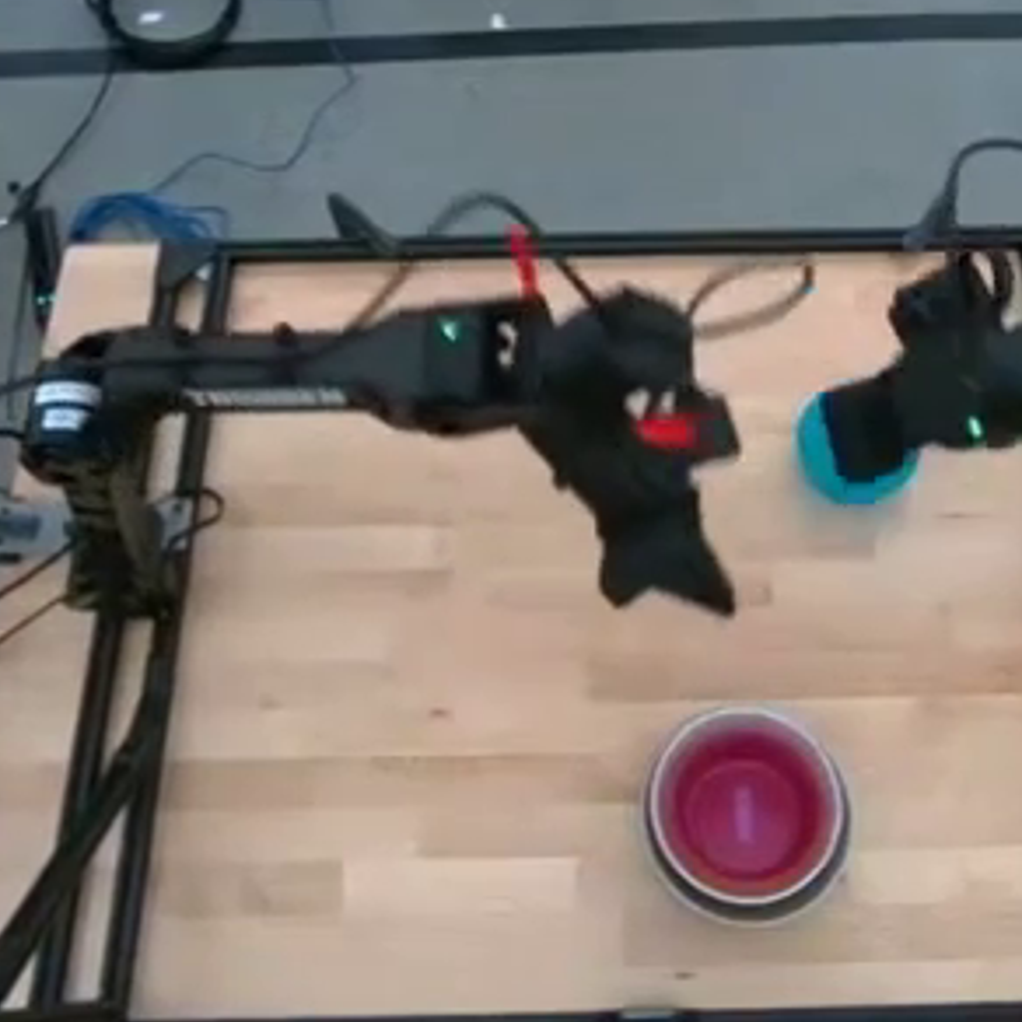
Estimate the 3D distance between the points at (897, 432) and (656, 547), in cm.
17.8
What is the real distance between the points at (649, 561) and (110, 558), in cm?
49.5
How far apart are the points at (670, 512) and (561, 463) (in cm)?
8.2
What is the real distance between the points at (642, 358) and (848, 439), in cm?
15.1
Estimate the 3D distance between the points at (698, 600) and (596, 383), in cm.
16.9
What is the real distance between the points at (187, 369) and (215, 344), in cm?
2.1
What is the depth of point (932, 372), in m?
0.601
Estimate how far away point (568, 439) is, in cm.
67.9
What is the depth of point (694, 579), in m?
0.704
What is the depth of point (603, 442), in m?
0.682
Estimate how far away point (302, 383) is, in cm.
64.5
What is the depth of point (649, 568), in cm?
62.9
